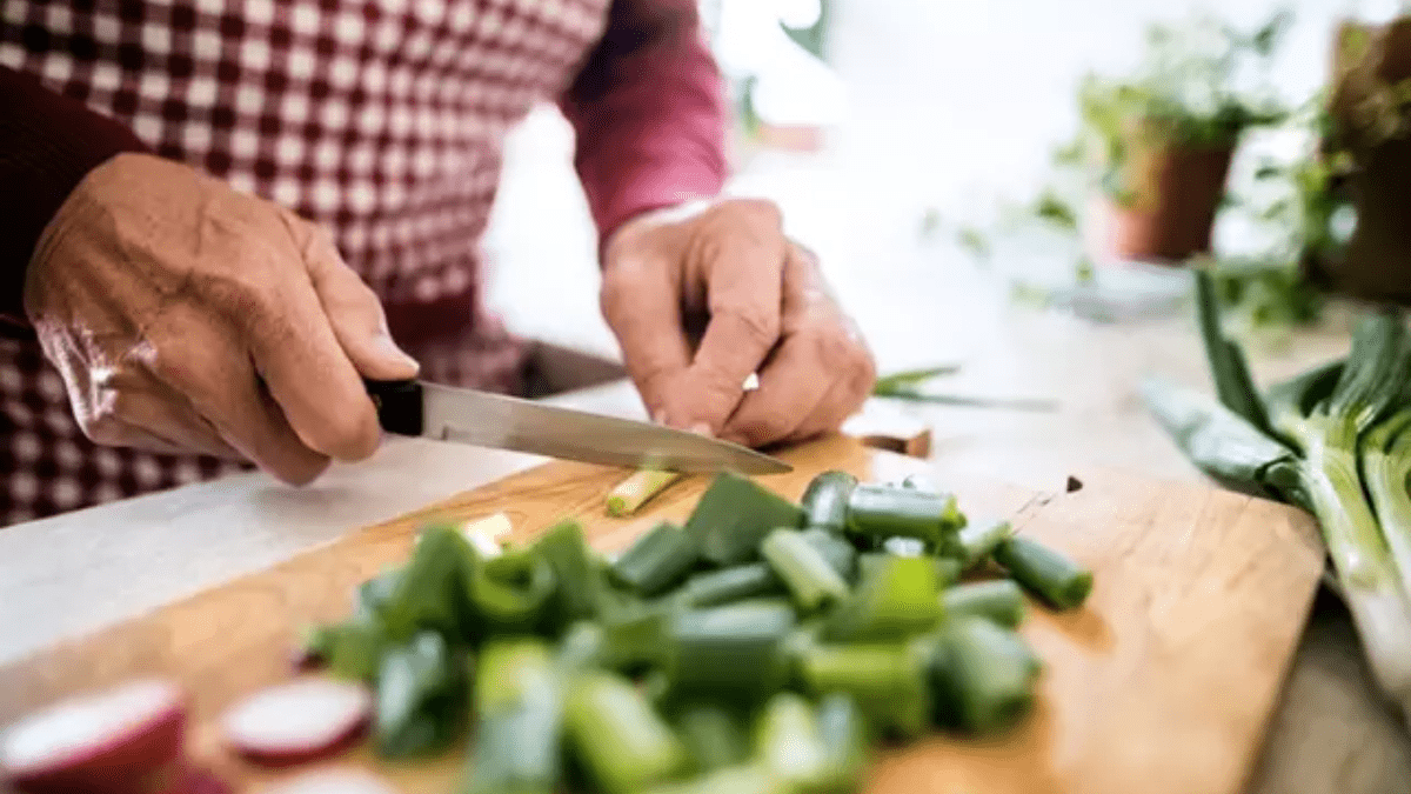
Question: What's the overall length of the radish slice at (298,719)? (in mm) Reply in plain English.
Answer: About 34 mm, I think.

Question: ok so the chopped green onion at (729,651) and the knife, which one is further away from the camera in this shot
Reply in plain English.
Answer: It's the knife.

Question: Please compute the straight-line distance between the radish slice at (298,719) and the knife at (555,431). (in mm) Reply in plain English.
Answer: Somewhere around 164 mm.

